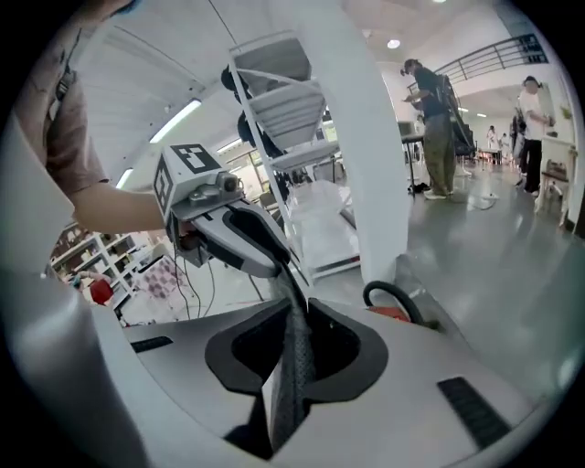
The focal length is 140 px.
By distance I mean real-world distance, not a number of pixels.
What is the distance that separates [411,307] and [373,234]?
0.417m

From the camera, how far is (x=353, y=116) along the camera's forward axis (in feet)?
1.550

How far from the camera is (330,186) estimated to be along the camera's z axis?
1.584m

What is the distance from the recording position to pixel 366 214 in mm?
651

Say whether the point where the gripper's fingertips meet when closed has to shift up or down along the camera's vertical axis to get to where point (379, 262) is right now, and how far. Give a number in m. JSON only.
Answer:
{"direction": "down", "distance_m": 0.129}

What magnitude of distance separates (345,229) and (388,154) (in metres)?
1.009

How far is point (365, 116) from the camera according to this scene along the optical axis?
0.462m

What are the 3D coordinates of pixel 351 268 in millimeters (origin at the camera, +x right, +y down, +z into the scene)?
(478, 320, 1180)

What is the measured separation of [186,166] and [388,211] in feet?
2.555

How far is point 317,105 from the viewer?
934 millimetres

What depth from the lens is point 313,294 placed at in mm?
1075

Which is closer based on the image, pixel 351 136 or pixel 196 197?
pixel 196 197

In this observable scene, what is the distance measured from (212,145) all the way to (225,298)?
4192 mm

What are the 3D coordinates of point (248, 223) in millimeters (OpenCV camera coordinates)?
(-70, -13, 185)

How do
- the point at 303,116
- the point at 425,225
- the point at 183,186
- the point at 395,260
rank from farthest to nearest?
1. the point at 303,116
2. the point at 425,225
3. the point at 395,260
4. the point at 183,186

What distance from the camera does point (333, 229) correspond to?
1559mm

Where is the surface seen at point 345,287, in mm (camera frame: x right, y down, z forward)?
(378, 443, 1045)

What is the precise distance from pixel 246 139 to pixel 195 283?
2044 millimetres

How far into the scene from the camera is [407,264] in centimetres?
66.9

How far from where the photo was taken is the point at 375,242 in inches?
27.82

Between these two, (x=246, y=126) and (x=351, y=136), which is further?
(x=246, y=126)

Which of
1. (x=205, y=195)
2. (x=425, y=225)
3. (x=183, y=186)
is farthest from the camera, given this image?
(x=425, y=225)

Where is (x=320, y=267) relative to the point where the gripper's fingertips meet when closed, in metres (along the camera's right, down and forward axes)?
(0.195, 0.242, 1.046)

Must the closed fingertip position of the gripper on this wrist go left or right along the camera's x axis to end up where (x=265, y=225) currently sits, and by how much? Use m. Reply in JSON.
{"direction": "left", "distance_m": 0.036}

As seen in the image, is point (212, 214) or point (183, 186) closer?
point (183, 186)

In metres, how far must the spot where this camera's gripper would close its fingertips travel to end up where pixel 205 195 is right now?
0.143

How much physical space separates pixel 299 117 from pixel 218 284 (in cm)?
210.6
